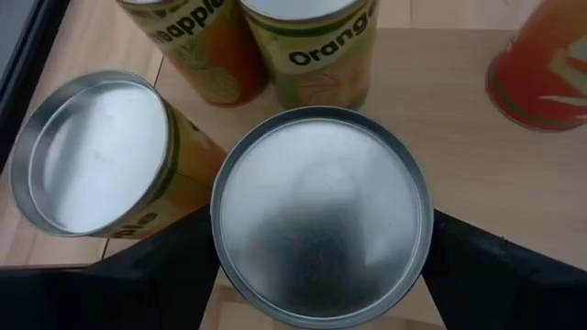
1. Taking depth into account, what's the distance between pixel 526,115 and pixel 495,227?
The distance is about 7.0 centimeters.
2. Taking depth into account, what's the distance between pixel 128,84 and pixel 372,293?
The distance is about 11.3 centimeters.
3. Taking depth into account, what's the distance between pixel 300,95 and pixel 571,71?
The distance is about 13.1 centimeters.
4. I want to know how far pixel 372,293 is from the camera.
That's 8.8 centimeters.
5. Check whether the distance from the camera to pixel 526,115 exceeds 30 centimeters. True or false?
False
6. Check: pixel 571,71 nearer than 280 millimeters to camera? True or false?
True
